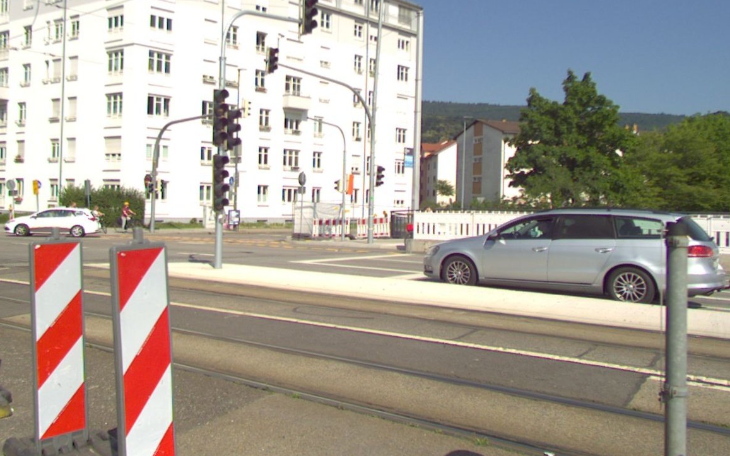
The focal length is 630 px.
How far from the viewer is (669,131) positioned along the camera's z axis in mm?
54269

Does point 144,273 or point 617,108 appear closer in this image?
point 144,273

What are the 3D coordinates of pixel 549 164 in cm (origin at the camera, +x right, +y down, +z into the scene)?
(1073, -368, 3860)

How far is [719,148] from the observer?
176 ft

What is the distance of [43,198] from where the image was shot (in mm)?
43018

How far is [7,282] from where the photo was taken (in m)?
10.7

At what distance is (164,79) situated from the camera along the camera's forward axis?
4062 cm

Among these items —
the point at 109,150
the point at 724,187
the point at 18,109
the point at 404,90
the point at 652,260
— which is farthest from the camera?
the point at 404,90

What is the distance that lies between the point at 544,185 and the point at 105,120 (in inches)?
1105

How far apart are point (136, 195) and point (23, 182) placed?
12550 millimetres

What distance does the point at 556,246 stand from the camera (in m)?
10.5

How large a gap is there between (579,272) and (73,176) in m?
39.3

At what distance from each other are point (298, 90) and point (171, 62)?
11.6 metres

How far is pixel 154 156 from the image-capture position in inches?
1386

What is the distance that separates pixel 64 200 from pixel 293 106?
1802cm

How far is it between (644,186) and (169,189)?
3147 centimetres

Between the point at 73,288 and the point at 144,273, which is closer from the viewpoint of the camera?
the point at 73,288

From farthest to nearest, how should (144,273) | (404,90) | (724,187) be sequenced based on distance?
(404,90)
(724,187)
(144,273)

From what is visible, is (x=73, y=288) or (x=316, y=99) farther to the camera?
(x=316, y=99)

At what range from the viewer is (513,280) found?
35.8 feet

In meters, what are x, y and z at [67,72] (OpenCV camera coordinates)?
(-20.99, -10.65, 41.81)

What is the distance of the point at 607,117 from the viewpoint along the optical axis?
137 feet

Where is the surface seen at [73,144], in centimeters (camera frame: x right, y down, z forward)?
(-2038, -567, 4164)
